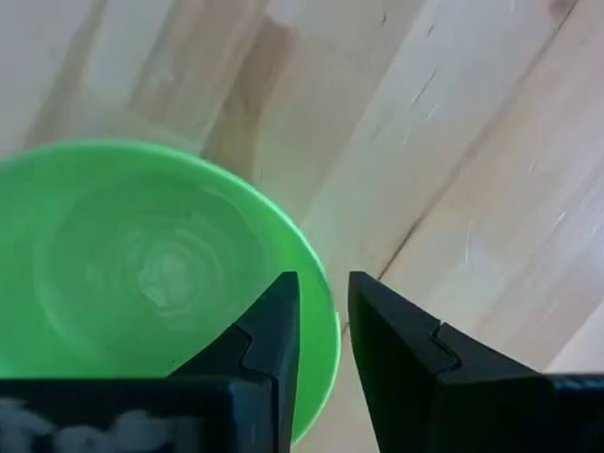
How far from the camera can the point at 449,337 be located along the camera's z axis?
0.07 metres

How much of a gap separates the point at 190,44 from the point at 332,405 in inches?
6.14

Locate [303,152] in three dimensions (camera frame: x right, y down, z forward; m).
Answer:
(0.001, -0.026, 0.145)

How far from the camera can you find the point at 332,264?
0.525 ft

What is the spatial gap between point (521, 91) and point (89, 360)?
7.28 inches

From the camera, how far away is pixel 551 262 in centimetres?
16.7

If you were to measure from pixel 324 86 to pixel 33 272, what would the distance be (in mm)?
117

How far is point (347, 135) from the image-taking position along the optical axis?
0.14m

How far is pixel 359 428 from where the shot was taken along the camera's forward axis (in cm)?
18.9

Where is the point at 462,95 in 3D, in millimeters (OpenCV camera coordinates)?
(55, -45, 142)

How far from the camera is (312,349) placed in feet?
0.42

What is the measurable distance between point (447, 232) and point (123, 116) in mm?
124

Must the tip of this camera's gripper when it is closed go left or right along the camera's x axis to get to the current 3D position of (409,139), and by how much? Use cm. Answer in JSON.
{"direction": "right", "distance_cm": 3.0}

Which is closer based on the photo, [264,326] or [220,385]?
[220,385]

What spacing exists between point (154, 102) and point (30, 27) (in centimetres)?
4.2

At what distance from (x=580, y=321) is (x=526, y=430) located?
17.1 centimetres

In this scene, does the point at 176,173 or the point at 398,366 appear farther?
the point at 176,173

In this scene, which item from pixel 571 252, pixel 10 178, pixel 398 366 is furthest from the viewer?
pixel 571 252

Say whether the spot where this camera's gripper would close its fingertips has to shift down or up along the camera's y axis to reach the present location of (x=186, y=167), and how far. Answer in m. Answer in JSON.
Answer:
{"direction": "up", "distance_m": 0.037}

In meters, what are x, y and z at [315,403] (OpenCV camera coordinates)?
(0.004, 0.053, 0.122)

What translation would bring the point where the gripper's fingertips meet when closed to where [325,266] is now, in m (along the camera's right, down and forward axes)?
(0.001, -0.003, 0.051)

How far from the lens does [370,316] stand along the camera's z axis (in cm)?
8.6

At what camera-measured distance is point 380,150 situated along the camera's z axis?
0.15 meters

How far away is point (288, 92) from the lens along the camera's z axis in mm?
137

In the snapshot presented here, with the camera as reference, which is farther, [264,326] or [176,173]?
[176,173]

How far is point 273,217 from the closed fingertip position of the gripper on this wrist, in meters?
0.04

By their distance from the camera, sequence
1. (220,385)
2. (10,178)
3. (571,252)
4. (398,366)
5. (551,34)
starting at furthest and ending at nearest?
(571,252) → (551,34) → (10,178) → (398,366) → (220,385)
